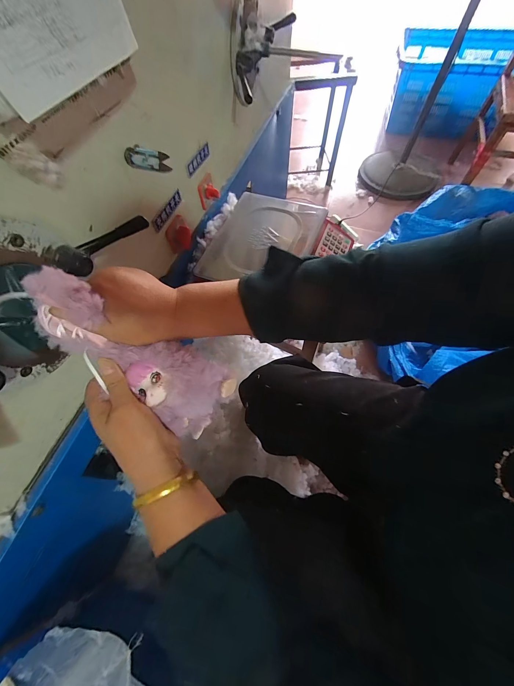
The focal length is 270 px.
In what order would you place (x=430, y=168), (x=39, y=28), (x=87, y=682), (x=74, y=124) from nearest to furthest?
(x=39, y=28)
(x=74, y=124)
(x=87, y=682)
(x=430, y=168)

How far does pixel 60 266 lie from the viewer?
0.33m

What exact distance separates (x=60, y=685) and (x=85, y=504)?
0.30m

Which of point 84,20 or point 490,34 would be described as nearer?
point 84,20

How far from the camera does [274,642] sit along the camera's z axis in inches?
7.81

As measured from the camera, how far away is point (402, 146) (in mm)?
1615

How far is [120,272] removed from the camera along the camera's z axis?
26.8 centimetres

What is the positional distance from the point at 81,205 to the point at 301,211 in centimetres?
48.3

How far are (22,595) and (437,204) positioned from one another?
1.81 metres

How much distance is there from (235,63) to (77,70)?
0.50m

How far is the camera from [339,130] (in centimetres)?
141.5

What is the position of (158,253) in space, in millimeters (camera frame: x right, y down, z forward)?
(-206, -186, 572)

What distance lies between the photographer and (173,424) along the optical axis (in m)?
0.29

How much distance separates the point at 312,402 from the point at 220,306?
24.3 centimetres

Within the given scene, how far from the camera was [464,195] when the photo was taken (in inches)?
50.28

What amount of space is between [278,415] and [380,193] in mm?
1511

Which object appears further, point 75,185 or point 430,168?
point 430,168

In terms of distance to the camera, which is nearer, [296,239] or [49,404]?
[49,404]

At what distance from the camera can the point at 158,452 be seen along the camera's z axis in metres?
0.25

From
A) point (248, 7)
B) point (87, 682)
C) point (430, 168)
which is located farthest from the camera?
point (430, 168)

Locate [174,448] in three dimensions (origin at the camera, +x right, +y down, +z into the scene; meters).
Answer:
(-0.082, 0.105, 0.273)

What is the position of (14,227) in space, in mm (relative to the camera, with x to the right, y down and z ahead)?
(-251, -120, 284)

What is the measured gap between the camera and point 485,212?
1.30 meters
